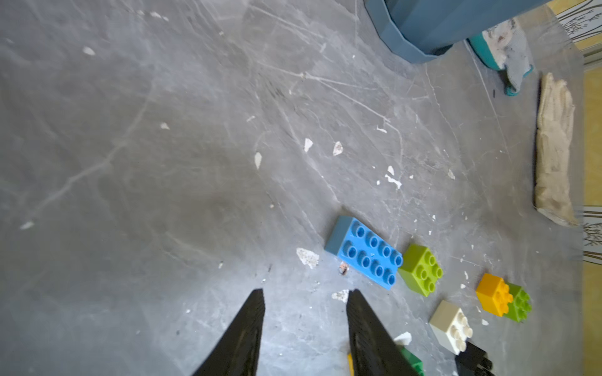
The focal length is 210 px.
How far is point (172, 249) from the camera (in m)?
0.128
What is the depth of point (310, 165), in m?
0.171
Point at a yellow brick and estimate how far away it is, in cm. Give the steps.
Location: (494, 296)
Endpoints: (487, 311), (502, 278)
Apparent span = sqrt((502 - 487)^2 + (311 - 278)^2) = 36 px
Actual span ≈ 4.4 cm
Distance from the camera = focal length * actual span / apparent span = 210 * 4.4 / 36 = 25.7 cm
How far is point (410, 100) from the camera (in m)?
0.228
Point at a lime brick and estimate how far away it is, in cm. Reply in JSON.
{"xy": [519, 308], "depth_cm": 27.5}
